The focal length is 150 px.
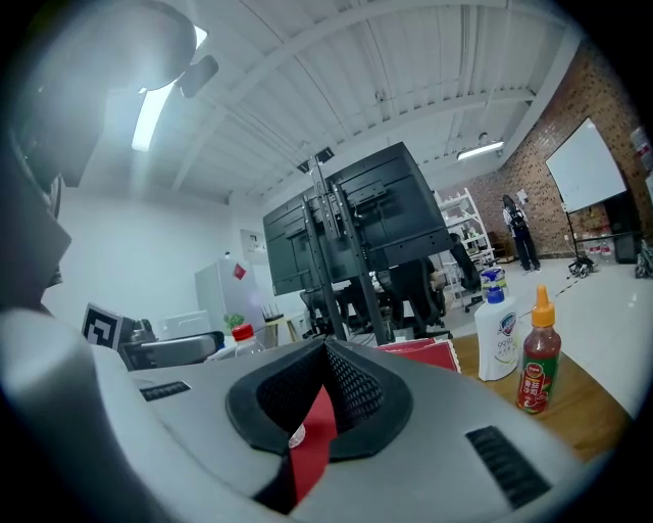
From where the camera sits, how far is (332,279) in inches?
35.85

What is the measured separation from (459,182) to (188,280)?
6.156 meters

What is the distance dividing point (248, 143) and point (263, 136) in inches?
9.31

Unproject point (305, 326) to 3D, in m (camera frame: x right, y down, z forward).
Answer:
(-0.443, 1.435, 3.264)

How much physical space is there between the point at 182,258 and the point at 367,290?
2.296 m

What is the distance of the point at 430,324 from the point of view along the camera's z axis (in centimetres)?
128.5

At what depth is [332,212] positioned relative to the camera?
85.8cm

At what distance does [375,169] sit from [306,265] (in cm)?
76.4

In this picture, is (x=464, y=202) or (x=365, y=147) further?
(x=464, y=202)

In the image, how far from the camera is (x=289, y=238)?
1.029m

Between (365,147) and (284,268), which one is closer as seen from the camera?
(284,268)

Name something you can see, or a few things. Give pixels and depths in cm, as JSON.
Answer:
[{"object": "bottle", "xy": [246, 345], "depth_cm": 21.2}]

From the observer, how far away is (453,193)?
328.3 cm

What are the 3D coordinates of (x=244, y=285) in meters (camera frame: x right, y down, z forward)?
(-0.966, 0.282, 1.703)

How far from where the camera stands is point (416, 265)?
130.4 centimetres

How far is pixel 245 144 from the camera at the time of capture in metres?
1.674

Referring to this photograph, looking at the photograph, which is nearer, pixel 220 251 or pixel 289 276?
pixel 289 276

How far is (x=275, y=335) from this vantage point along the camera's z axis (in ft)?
6.594
